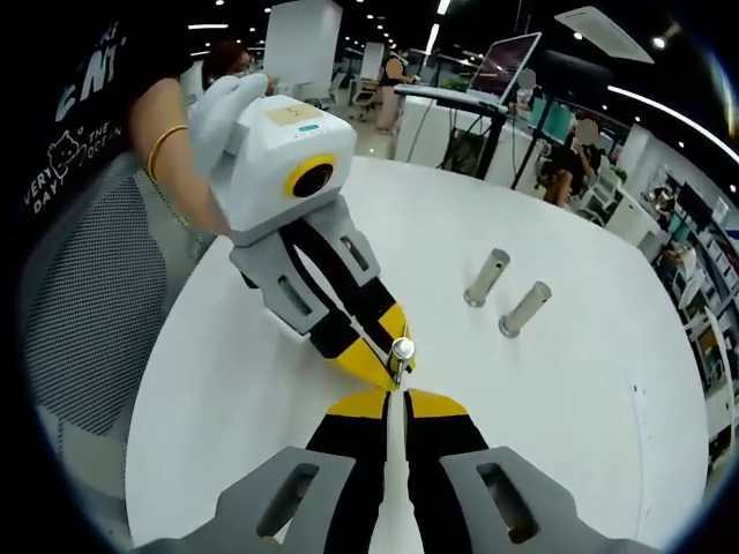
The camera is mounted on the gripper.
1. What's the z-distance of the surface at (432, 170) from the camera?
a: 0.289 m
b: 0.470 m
b: 0.470 m
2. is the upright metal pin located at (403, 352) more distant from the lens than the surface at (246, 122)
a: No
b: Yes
b: Yes
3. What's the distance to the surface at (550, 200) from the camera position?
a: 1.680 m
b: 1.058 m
a: 1.680 m
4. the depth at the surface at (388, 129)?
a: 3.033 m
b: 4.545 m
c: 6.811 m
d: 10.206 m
a: 3.033 m
